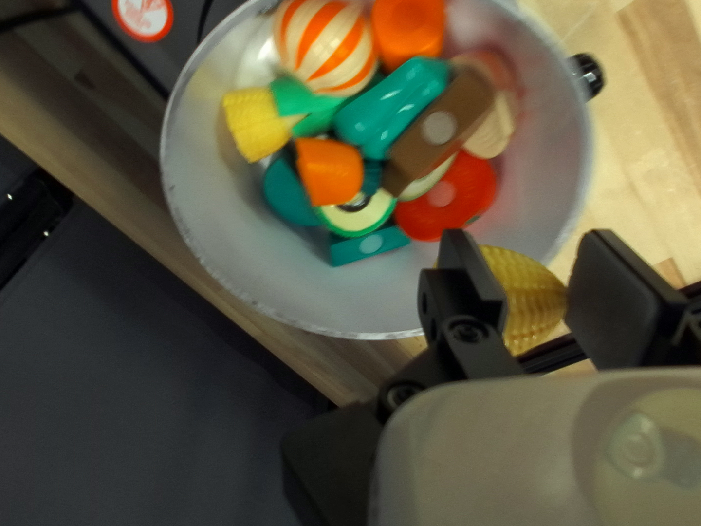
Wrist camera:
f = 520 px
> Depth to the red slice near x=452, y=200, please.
289 mm
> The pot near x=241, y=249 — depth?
284 mm
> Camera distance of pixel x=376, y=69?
252 mm
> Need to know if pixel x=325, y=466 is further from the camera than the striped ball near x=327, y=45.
nope
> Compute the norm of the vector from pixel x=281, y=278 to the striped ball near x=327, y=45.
128 mm
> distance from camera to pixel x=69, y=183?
422 mm
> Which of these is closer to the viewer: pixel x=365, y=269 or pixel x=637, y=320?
pixel x=637, y=320
